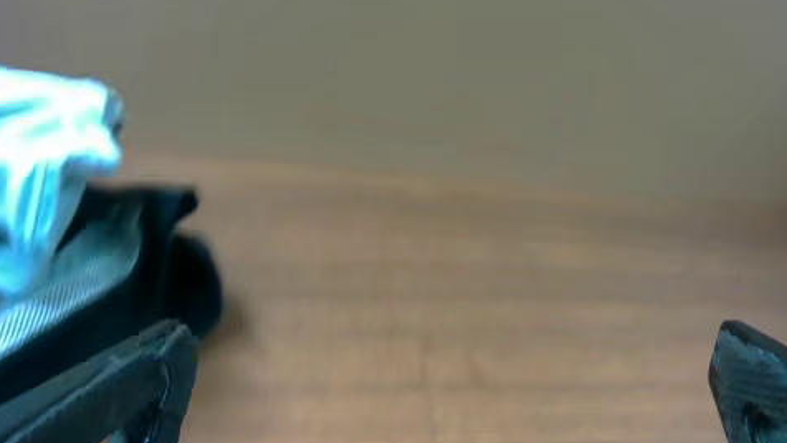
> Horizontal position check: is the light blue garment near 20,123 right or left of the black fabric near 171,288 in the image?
left
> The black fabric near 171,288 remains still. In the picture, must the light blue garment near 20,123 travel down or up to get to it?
down
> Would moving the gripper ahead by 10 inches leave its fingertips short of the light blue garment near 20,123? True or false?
false
